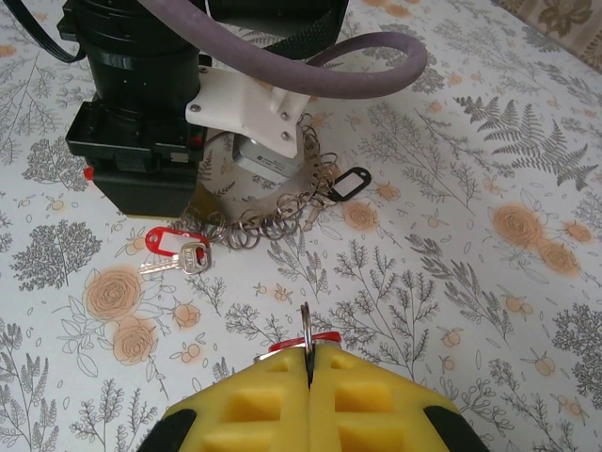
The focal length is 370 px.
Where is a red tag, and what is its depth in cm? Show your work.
Position in the image: (164, 240)
Opposite edges: (174, 254), (179, 230)
Apparent size = sqrt((179 - 174)^2 + (254 - 230)^2) = 25 px
Physical size ≈ 2.0 cm
Depth = focal length * physical size / apparent size = 370 * 2.0 / 25 = 29.6 cm
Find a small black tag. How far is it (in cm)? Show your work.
Position in the image: (356, 179)
Opposite edges: (341, 176), (356, 194)
Apparent size = sqrt((356 - 341)^2 + (194 - 176)^2) = 23 px
Physical size ≈ 2.2 cm
Depth = focal length * physical size / apparent size = 370 * 2.2 / 23 = 35.4 cm
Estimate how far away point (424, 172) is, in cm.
34.9
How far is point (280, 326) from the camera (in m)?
0.266
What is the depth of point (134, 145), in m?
0.192
